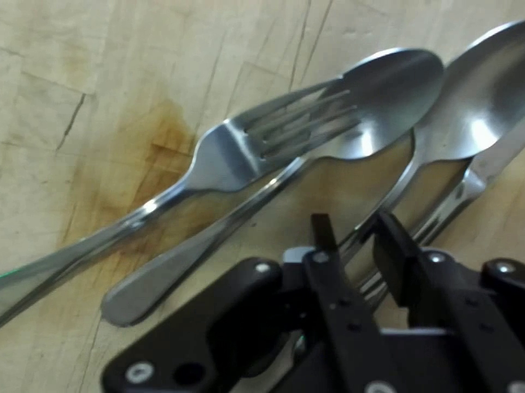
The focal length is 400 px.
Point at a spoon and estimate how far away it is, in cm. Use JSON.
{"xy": [392, 96], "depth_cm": 15.8}
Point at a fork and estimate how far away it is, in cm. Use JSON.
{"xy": [259, 140], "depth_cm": 15.4}
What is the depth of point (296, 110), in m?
0.15
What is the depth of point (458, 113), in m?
0.17
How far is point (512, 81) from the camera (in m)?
0.17
